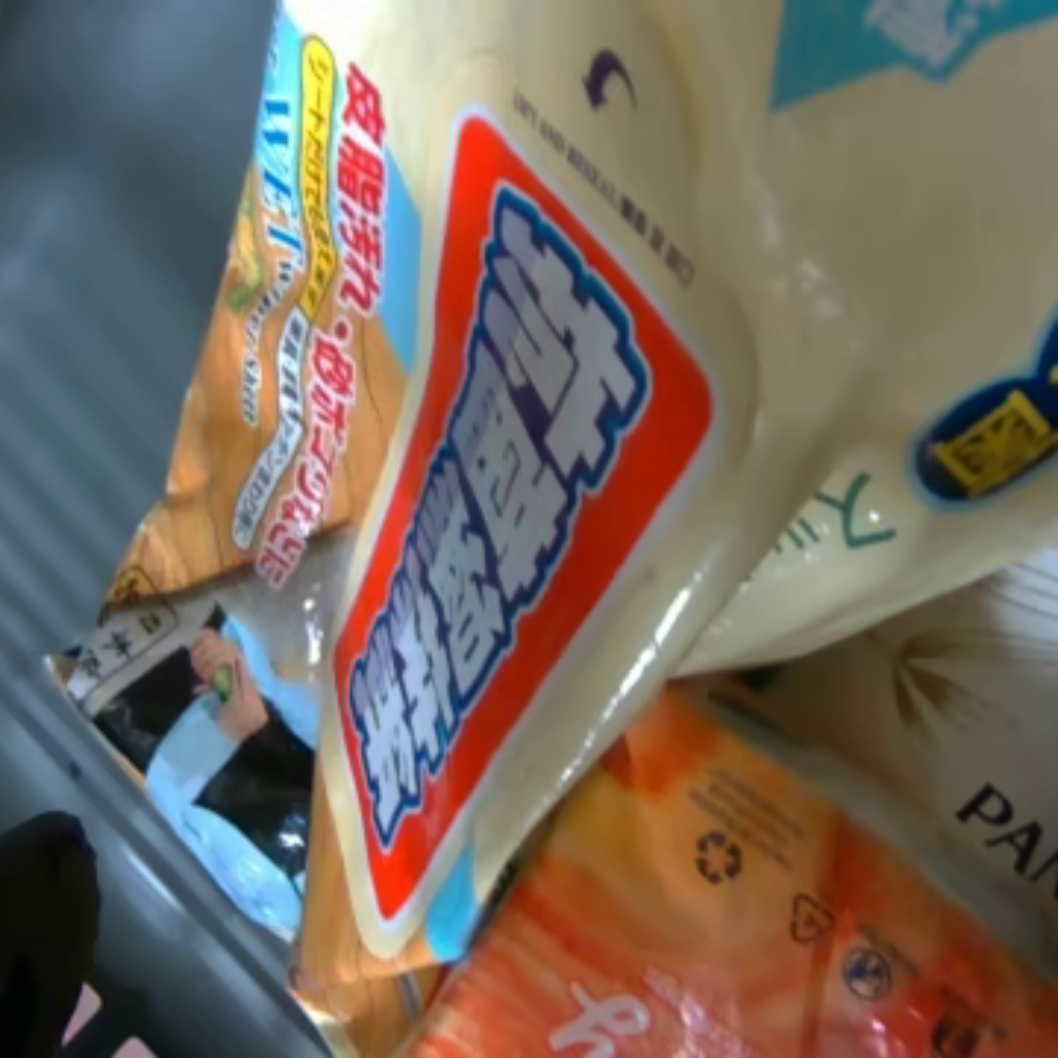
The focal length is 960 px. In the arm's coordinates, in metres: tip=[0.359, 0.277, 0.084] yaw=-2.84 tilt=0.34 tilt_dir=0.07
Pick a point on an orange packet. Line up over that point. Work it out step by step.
Orange packet: pixel (771, 912)
Spot straight below the gripper: (568, 855)
Gap right in the picture ~ 0.021 m
Gap up in the picture ~ -0.002 m
Picture right, in the arm's axes = (cos(yaw), sin(yaw)) = (cos(-2.84), sin(-2.84)) = (-0.955, -0.297)
Picture up, in the arm's axes = (-sin(yaw), cos(yaw)) = (0.297, -0.955)
Move = gap right * picture right + gap up * picture up = 0.021 * (-0.955, -0.297) + (-0.002) * (0.297, -0.955) = (-0.021, -0.004) m
Goal = tip + move = (0.359, 0.277) + (-0.021, -0.004) = (0.338, 0.273) m
Length of the move = sqrt((-0.021)**2 + (-0.004)**2) = 0.021 m
Lined up before the move (within 0.02 m)? 0.021 >= 0.02, so no
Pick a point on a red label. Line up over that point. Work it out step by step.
Red label: pixel (542, 559)
Spot straight below the gripper: (568, 855)
Gap right in the picture ~ -0.003 m
Gap up in the picture ~ 0.032 m
Picture right, in the arm's axes = (cos(yaw), sin(yaw)) = (cos(-2.84), sin(-2.84)) = (-0.955, -0.297)
Picture up, in the arm's axes = (-sin(yaw), cos(yaw)) = (0.297, -0.955)
Move = gap right * picture right + gap up * picture up = -0.003 * (-0.955, -0.297) + 0.032 * (0.297, -0.955) = (0.012, -0.030) m
Goal = tip + move = (0.359, 0.277) + (0.012, -0.030) = (0.371, 0.247) m
Length of the move = sqrt(0.012**2 + (-0.030)**2) = 0.032 m
Lined up before the move (within 0.02 m)? 0.032 >= 0.02, so no
